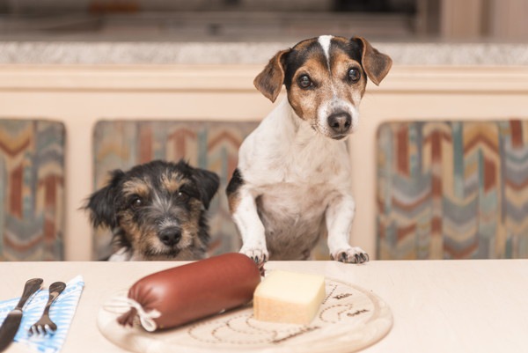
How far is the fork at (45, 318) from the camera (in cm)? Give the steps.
Edge pixels: (63, 282), (39, 333)
True span ≈ 7.6 cm
Span in pixels = √((63 - 39)² + (333 - 282)²) = 56 px
Focal length ≈ 650 px
Distance from the camera = focal length × true span / span in pixels = 650 × 7.6 / 56 = 88.2 cm
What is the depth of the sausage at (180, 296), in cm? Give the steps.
Edge pixels: (116, 319), (260, 278)
True span ≈ 19.0 cm
Span in pixels = √((260 - 116)² + (319 - 278)²) = 150 px
Distance from the camera = focal length × true span / span in pixels = 650 × 19.0 / 150 = 82.3 cm
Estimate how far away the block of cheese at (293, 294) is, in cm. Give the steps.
Edge pixels: (253, 297), (325, 297)
True span ≈ 9.5 cm
Span in pixels = 325 - 253 = 72 px
Distance from the camera = focal length × true span / span in pixels = 650 × 9.5 / 72 = 85.8 cm
